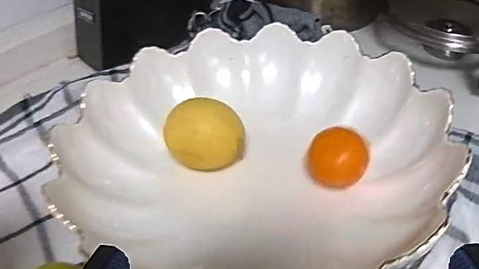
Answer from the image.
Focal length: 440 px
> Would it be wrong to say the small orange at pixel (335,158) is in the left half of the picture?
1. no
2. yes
2. yes
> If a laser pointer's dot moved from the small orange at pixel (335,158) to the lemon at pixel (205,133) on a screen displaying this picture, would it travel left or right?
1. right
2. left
2. left
